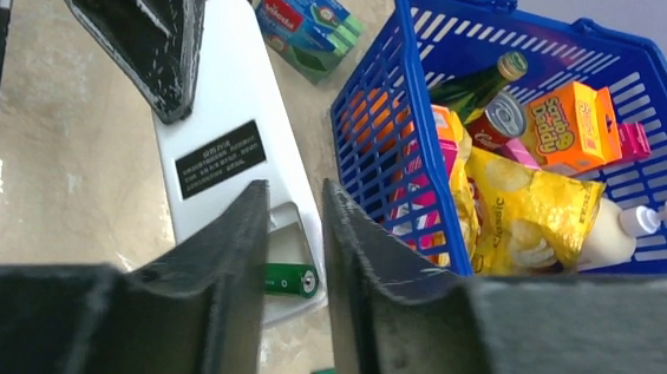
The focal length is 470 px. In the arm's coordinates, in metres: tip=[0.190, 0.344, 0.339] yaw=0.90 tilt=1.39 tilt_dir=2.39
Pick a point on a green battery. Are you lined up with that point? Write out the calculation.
Green battery: at (285, 279)
Going straight down, the gripper lands at: (287, 194)
Gap right in the picture ≈ 0.001 m
Gap up in the picture ≈ -0.026 m
Picture right, in the arm's axes = (cos(yaw), sin(yaw)) = (cos(0.90), sin(0.90)) = (0.622, 0.783)
Picture up, in the arm's axes = (-sin(yaw), cos(yaw)) = (-0.783, 0.622)
Move = gap right · picture right + gap up · picture up = 0.001 · (0.622, 0.783) + (-0.026) · (-0.783, 0.622) = (0.021, -0.015) m
New position = tip + move = (0.190, 0.344) + (0.021, -0.015) = (0.211, 0.329) m
Distance to move = √(0.021² + (-0.015)²) = 0.026 m
Lined up (within 0.02 m)? 0.026 ≥ 0.02, so no
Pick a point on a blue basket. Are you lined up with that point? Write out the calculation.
Blue basket: at (460, 37)
Going straight down, the gripper lands at: (287, 194)
Gap right in the picture ≈ 0.255 m
Gap up in the picture ≈ 0.267 m
Picture right, in the arm's axes = (cos(yaw), sin(yaw)) = (cos(0.90), sin(0.90)) = (0.622, 0.783)
Picture up, in the arm's axes = (-sin(yaw), cos(yaw)) = (-0.783, 0.622)
Move = gap right · picture right + gap up · picture up = 0.255 · (0.622, 0.783) + 0.267 · (-0.783, 0.622) = (-0.050, 0.366) m
New position = tip + move = (0.190, 0.344) + (-0.050, 0.366) = (0.140, 0.710) m
Distance to move = √((-0.050)² + 0.366²) = 0.369 m
Lined up (within 0.02 m)? 0.369 ≥ 0.02, so no
